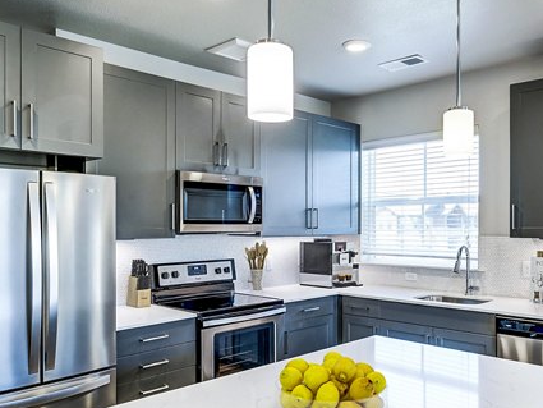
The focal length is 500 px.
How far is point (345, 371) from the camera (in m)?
1.40
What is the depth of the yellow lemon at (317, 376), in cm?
137.9
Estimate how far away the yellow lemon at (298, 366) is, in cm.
146.3
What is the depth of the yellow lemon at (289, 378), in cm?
140.9
